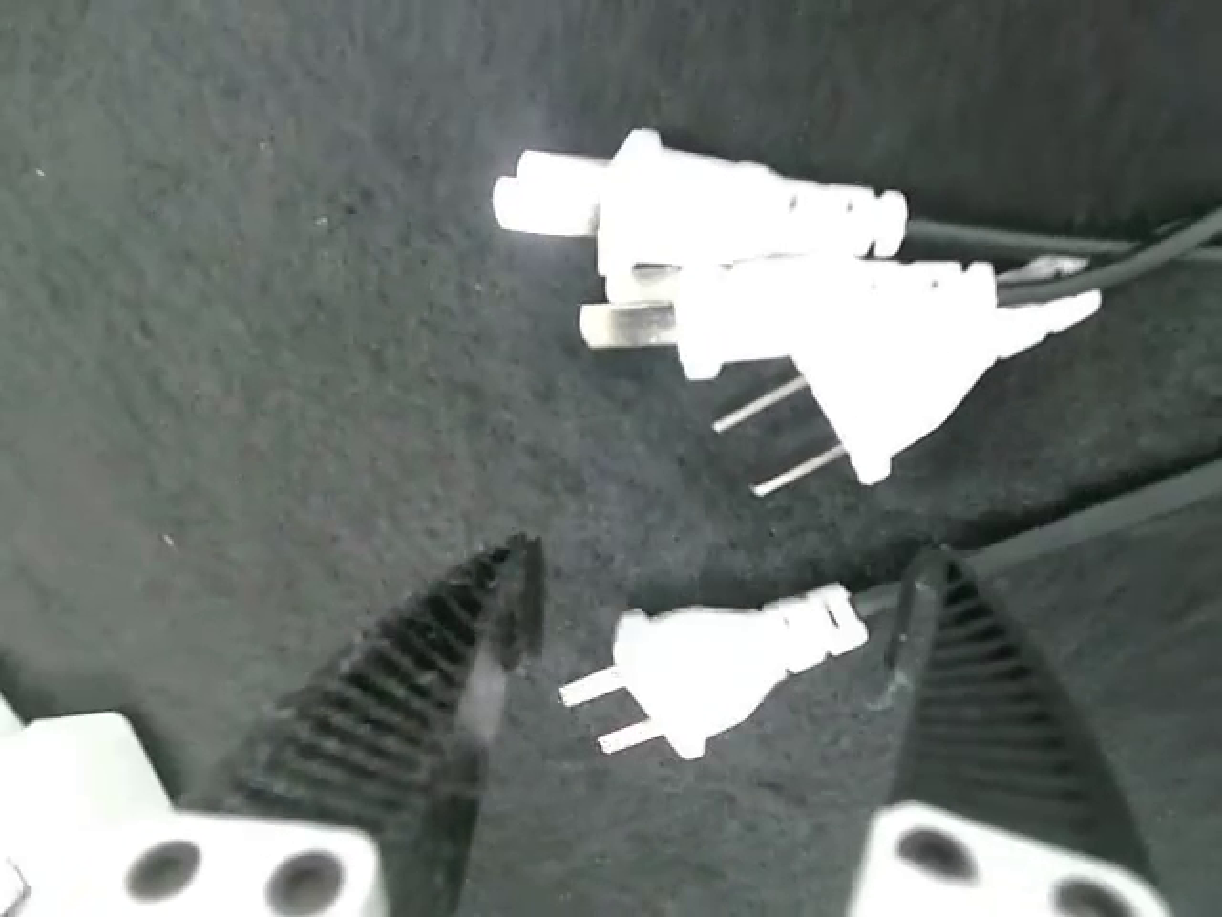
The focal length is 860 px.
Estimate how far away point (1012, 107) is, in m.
0.113
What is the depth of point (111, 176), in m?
0.150
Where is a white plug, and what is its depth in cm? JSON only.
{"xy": [659, 205], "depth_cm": 11.4}
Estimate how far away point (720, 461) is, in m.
0.143
